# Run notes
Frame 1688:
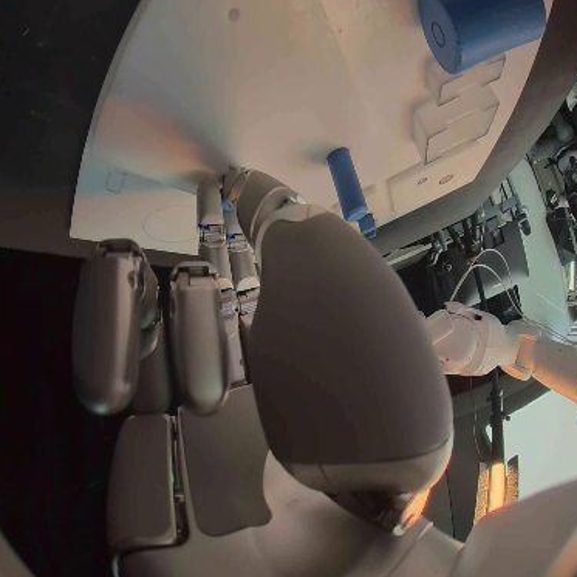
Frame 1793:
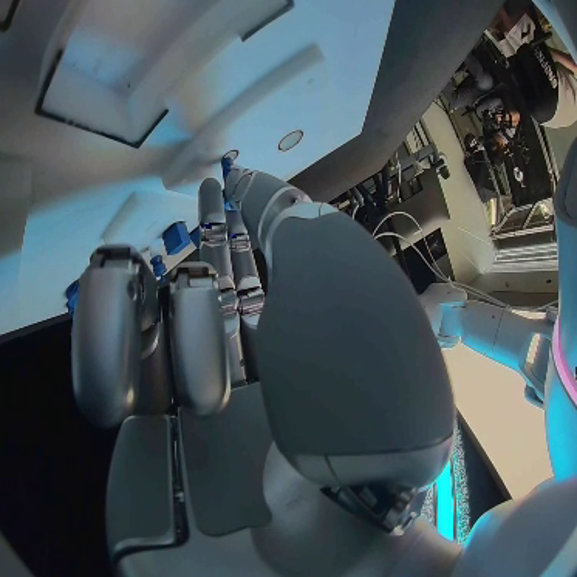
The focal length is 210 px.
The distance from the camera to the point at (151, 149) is 3.2 inches.
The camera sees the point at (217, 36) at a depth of 1.6 inches.
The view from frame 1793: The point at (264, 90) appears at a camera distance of 3.3 inches.
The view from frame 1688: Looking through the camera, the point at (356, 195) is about 4.5 inches away.
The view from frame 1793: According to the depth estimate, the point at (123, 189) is 3.6 inches from the camera.
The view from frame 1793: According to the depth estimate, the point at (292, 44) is 2.7 inches from the camera.
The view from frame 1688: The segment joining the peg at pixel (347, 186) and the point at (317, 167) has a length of 1.8 inches.
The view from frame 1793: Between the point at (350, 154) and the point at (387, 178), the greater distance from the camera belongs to the point at (387, 178).
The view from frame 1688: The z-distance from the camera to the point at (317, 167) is 6.0 inches.
